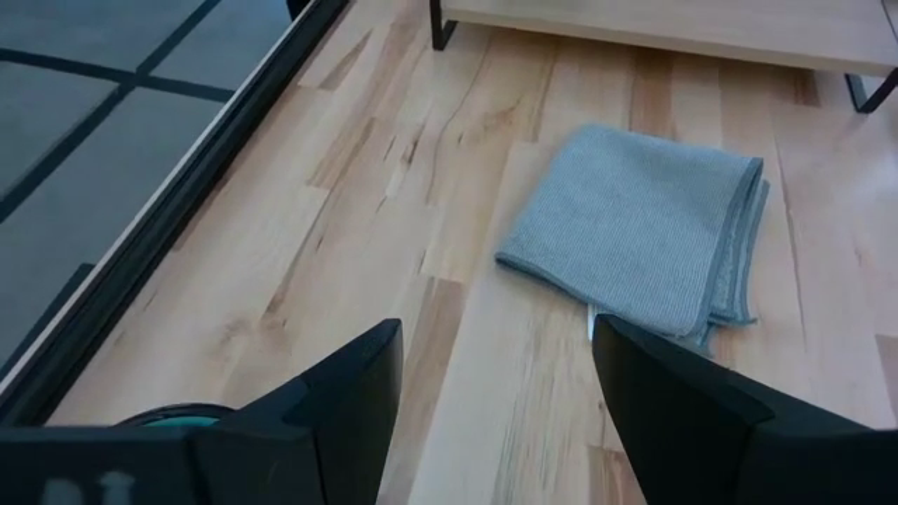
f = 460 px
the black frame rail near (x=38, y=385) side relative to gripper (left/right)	Left
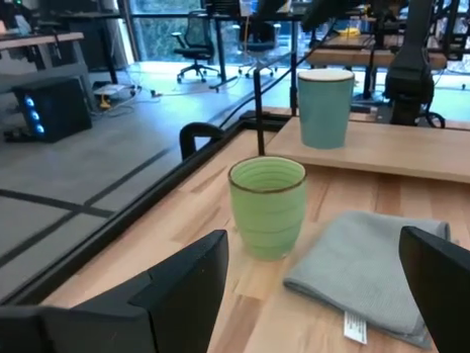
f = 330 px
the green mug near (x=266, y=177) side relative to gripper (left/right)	Left
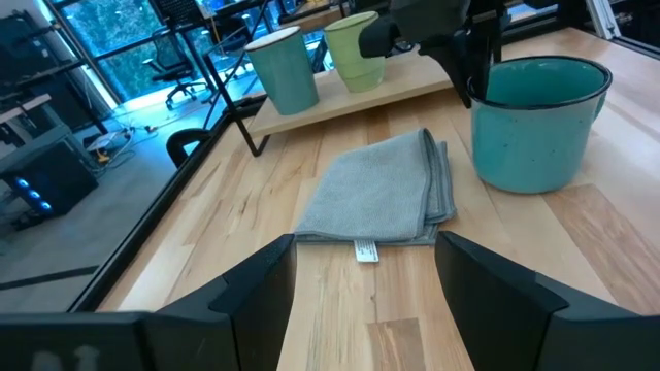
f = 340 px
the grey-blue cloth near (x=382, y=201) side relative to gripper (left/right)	Right
